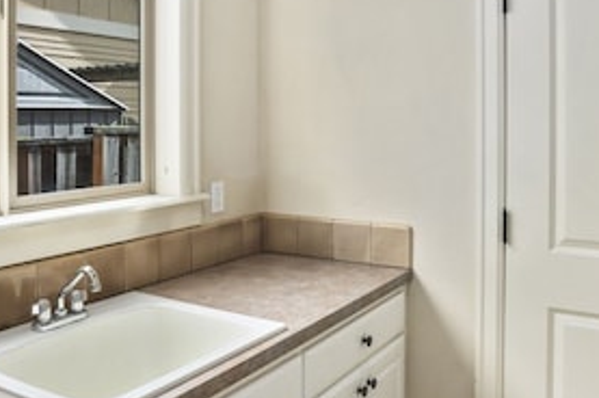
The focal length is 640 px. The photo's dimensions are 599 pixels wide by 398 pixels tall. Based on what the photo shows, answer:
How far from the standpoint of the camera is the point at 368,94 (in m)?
2.37

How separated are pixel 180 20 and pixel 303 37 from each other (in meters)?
0.52

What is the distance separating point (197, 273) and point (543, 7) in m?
1.46

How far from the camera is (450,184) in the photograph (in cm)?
225

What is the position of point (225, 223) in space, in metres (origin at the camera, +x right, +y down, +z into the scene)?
(-0.28, 0.08, 2.46)

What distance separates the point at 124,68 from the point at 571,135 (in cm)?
149

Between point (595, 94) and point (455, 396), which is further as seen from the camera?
point (455, 396)

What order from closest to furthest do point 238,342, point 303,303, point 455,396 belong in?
point 238,342 < point 303,303 < point 455,396

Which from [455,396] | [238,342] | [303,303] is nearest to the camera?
[238,342]

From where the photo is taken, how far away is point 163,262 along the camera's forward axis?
2.17 m

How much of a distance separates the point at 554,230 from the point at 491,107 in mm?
438

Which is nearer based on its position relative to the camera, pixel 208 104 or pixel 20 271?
pixel 20 271

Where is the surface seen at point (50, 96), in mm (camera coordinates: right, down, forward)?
(-756, -316, 1905)

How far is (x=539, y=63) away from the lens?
203 centimetres

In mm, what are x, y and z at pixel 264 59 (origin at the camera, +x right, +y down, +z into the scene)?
(-144, -580, 2588)

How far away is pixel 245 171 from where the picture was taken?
257cm

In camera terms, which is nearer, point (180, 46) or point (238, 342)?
point (238, 342)

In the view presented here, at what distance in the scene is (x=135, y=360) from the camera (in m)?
1.88

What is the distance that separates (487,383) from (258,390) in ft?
3.28

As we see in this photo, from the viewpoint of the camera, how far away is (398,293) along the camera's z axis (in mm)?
2305

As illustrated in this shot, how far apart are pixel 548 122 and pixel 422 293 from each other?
0.74m

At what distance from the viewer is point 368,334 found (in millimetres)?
2108

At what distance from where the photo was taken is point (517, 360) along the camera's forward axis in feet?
7.22
